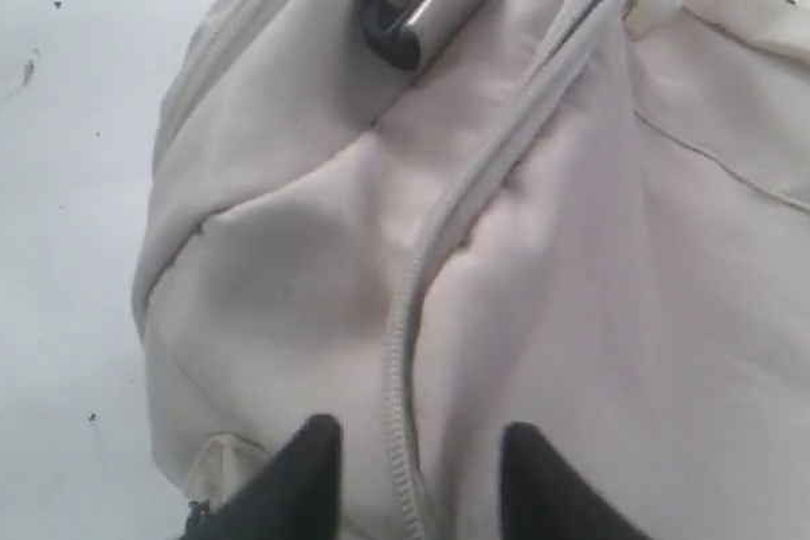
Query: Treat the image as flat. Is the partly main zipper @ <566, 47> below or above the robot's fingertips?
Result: Above.
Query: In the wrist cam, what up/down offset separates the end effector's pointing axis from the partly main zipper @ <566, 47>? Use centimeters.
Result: 7.1 centimetres up.
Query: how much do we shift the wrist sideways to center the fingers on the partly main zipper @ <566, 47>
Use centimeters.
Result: 3.9 centimetres to the right.
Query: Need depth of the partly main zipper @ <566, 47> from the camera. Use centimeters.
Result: 17.7 centimetres.
